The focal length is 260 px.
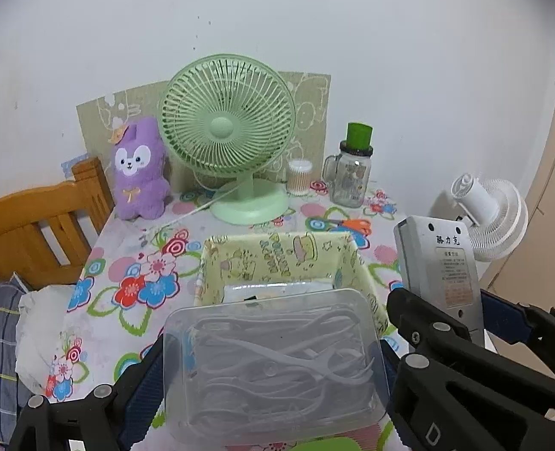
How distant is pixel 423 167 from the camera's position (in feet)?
2.374

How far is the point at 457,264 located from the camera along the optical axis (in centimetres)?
11.0

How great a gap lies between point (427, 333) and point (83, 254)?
85.4cm

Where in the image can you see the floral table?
(128, 266)

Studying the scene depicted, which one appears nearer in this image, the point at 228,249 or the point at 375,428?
the point at 375,428

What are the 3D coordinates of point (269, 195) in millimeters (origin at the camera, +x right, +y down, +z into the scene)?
(-17, -67, 575)

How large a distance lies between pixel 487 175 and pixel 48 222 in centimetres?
151.2

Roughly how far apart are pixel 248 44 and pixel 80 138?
1.471 ft

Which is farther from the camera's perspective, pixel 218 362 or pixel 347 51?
pixel 347 51

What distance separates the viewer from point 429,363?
0.060 m

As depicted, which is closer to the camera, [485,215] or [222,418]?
[222,418]

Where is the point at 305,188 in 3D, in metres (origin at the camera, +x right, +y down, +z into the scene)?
(0.065, -0.088, 0.616)

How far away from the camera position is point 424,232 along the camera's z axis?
11.3 cm

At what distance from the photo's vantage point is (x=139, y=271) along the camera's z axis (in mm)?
414

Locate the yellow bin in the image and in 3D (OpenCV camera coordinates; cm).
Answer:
(282, 254), at (0.6, 3.9, 35.3)

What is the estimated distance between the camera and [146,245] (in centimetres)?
47.0

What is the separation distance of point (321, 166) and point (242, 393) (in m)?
0.644

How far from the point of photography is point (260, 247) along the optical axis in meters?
0.344

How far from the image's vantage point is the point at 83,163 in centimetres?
49.2
